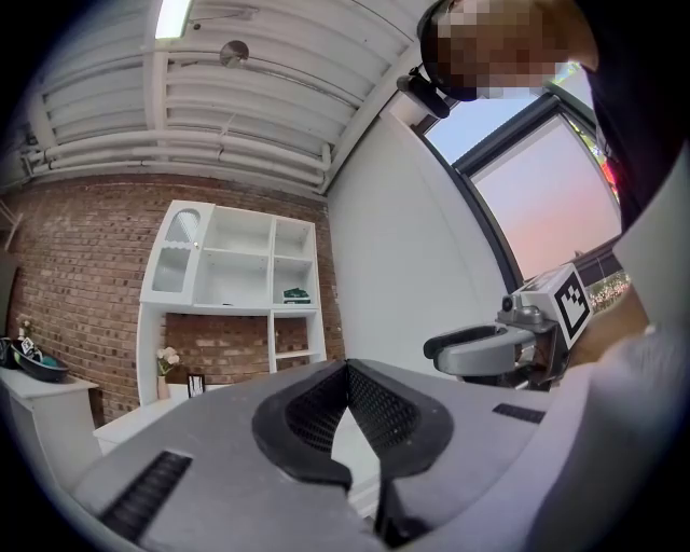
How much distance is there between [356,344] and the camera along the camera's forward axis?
1167 millimetres

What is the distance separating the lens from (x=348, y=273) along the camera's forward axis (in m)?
1.33

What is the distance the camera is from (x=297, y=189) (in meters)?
1.63

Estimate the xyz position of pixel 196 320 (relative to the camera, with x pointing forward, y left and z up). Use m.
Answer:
(0.833, 0.989, -0.297)

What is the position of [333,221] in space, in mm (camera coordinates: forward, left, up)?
(1642, 130, 569)

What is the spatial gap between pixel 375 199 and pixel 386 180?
0.16 metres

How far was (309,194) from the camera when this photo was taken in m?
1.74

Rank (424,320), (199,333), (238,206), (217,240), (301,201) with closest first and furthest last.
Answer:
(424,320), (199,333), (217,240), (238,206), (301,201)

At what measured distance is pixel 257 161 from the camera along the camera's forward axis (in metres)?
1.18

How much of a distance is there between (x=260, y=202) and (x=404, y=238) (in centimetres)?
138.4

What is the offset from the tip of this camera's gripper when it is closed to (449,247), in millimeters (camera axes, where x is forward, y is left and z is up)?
(543, -453, 182)

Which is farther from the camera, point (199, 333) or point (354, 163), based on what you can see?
point (354, 163)

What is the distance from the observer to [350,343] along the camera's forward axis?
122.5 cm

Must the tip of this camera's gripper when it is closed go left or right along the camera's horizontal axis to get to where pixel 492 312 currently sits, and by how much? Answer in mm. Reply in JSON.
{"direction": "right", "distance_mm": 537}

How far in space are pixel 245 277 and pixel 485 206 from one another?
157.1 cm

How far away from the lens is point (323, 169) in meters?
1.37

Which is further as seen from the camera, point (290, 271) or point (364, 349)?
point (290, 271)

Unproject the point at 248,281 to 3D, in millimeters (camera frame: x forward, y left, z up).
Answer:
(1048, 689, -42)

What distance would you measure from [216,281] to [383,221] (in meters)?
1.20

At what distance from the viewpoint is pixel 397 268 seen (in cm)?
90.8

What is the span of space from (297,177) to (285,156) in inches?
9.51

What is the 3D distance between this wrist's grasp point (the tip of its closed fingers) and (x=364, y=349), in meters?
1.08

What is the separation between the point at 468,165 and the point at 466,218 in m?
0.50

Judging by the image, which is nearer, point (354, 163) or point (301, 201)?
point (354, 163)

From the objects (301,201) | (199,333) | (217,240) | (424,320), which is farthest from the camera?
(301,201)

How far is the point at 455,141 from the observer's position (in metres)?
0.81

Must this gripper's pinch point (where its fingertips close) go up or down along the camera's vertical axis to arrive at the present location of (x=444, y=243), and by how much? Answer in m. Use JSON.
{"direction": "up", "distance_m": 0.205}
